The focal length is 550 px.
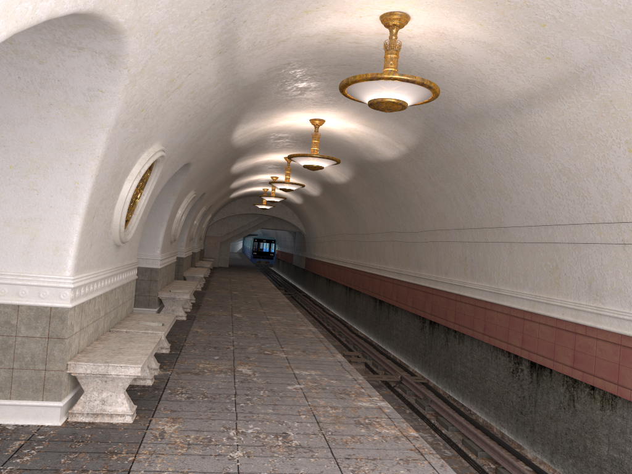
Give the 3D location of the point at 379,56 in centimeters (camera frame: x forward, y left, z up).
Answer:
(664, -77, 219)

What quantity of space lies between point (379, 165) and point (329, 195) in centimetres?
686

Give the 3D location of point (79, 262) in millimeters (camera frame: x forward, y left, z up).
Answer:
(4741, 2045, -222)

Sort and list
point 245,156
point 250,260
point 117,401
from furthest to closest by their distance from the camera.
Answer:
point 250,260 → point 245,156 → point 117,401

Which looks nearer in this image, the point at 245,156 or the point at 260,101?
the point at 260,101

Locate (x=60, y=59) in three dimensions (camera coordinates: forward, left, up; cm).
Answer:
(370, 173, 120)

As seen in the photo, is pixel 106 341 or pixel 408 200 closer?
pixel 106 341

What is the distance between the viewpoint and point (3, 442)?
408cm

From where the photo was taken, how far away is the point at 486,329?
9.08 meters

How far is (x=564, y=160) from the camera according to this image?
20.9 feet

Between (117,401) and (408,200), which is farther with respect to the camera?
(408,200)

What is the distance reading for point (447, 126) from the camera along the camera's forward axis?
8064 millimetres

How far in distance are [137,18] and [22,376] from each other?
9.95 feet

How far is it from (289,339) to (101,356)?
480 cm

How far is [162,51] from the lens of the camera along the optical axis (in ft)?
13.4

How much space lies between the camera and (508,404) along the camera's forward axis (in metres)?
8.38

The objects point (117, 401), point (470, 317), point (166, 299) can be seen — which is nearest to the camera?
point (117, 401)

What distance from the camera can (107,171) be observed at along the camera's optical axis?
4.79 m

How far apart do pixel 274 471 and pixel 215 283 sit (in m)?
16.0

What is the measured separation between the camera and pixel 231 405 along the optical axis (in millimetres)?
5460

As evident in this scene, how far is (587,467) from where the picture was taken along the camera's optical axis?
6504 mm

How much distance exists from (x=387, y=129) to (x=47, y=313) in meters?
6.70

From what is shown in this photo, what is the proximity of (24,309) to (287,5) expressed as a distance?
3407 millimetres
